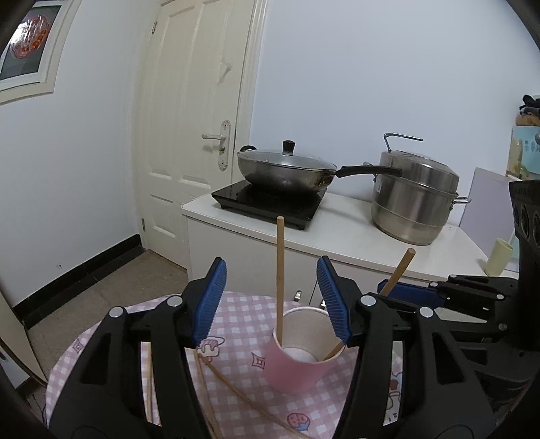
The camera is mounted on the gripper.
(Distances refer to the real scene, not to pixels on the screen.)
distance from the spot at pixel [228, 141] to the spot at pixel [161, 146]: 518 millimeters
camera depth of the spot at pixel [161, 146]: 1147 millimeters
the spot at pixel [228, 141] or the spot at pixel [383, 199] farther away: the spot at pixel [228, 141]
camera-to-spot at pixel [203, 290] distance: 85 millimeters
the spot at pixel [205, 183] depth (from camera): 1105 millimeters
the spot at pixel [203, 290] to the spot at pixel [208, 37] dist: 1269 millimeters
